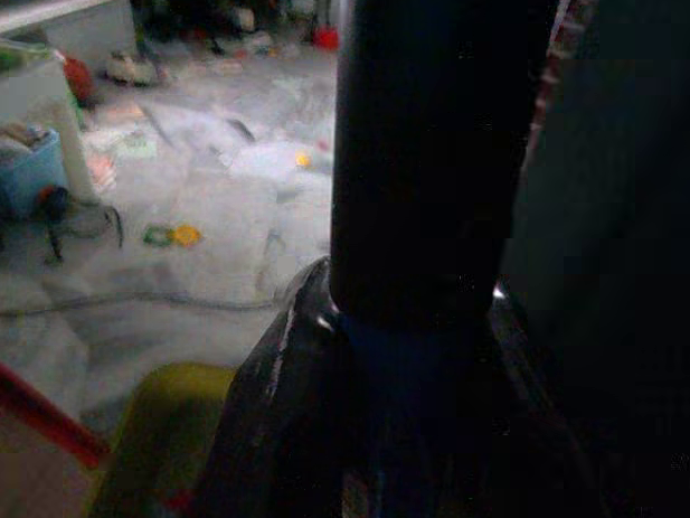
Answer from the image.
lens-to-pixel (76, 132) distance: 1.135 m
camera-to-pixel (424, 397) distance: 0.067 m
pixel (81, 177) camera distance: 1.193 m
